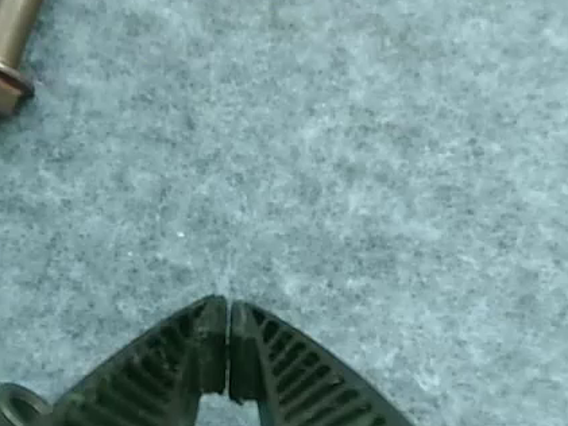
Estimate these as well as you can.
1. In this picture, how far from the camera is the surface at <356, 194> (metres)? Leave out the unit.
0.141
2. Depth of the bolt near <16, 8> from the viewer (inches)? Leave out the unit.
5.4
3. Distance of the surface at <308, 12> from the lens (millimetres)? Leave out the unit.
146
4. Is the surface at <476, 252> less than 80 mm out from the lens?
No
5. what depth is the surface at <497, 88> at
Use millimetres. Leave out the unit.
144
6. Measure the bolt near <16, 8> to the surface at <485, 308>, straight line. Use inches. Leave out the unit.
5.0
